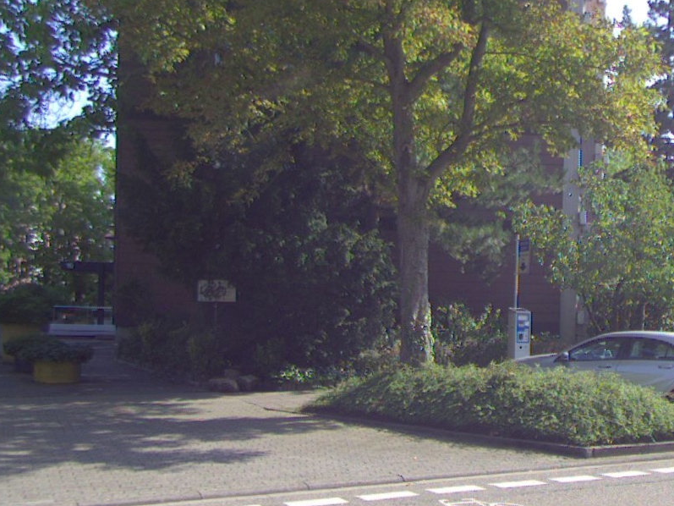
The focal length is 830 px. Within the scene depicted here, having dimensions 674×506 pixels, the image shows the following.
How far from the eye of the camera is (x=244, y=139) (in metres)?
16.4

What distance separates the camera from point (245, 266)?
15.8 m

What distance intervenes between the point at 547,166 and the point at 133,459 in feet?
51.3

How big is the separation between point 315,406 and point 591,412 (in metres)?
4.50

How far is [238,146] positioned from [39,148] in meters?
3.76

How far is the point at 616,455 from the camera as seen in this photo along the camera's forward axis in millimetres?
9351

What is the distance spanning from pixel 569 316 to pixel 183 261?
12068 mm

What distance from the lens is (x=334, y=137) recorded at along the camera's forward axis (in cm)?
1432

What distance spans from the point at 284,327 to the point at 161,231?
3.10 m

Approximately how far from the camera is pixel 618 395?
33.3 ft

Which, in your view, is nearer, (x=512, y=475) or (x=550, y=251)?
(x=512, y=475)

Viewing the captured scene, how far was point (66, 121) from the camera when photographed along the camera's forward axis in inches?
655

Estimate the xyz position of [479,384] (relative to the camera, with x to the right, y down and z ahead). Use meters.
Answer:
(1.91, 1.69, 10.95)

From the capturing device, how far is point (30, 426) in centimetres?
1099

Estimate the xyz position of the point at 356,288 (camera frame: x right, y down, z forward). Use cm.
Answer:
(42, 70, 1691)

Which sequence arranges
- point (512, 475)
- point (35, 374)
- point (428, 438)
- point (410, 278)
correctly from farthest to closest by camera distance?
point (35, 374) > point (410, 278) > point (428, 438) > point (512, 475)

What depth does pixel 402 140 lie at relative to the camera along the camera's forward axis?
12.9m

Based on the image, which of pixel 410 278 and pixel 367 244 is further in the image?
pixel 367 244

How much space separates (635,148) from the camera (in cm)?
1338

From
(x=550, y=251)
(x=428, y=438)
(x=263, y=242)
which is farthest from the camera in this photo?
(x=550, y=251)

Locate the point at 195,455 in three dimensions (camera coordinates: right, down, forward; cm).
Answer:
(-150, 212, 919)

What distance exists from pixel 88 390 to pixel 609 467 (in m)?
10.1
